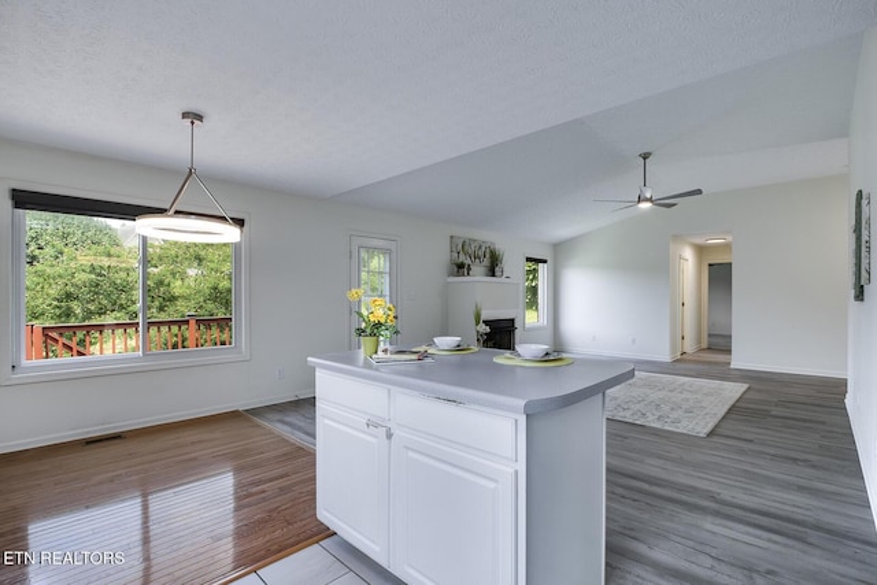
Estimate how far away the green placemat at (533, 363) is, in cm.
189.8
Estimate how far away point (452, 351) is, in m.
2.32
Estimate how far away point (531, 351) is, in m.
1.96
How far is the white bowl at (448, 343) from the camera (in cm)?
237.3
